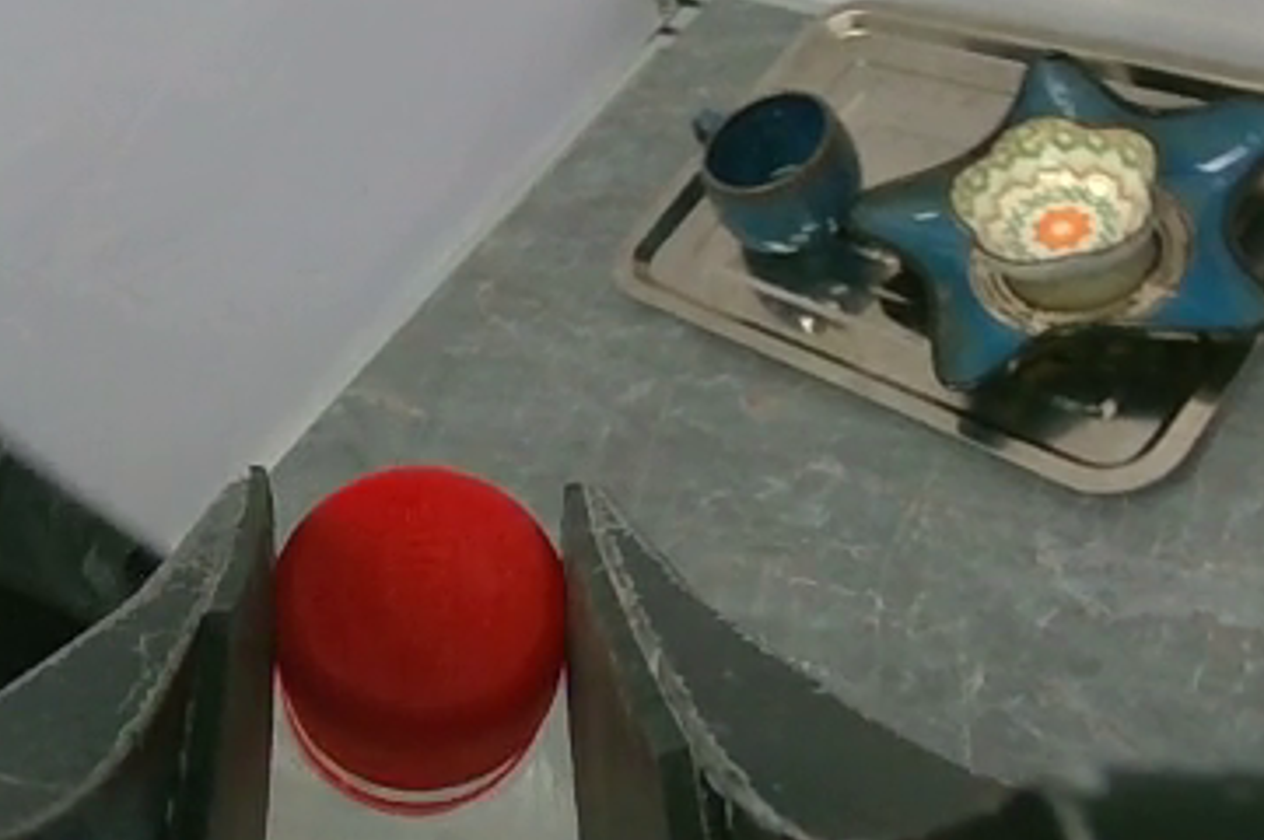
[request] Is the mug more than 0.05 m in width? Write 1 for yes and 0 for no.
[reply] 1
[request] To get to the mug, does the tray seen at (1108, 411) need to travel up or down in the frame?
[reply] up
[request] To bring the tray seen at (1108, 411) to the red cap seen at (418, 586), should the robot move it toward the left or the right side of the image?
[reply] left
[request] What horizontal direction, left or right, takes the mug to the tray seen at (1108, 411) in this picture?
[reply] right
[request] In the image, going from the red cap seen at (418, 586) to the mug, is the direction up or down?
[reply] up
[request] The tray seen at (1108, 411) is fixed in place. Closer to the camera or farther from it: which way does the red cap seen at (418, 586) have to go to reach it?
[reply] farther
